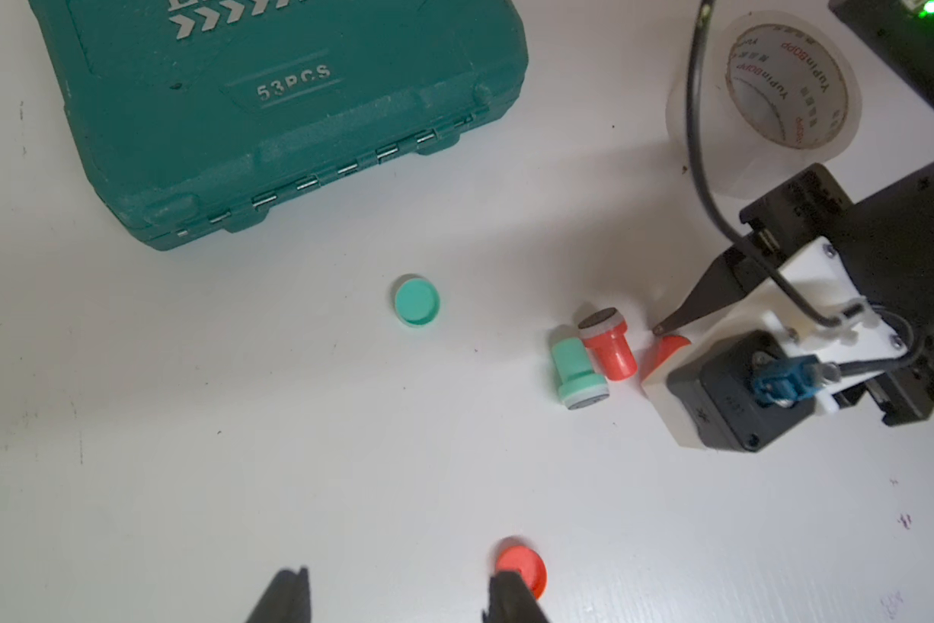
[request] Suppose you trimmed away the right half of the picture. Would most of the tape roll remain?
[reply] no
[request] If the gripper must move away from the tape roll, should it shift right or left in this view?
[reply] left
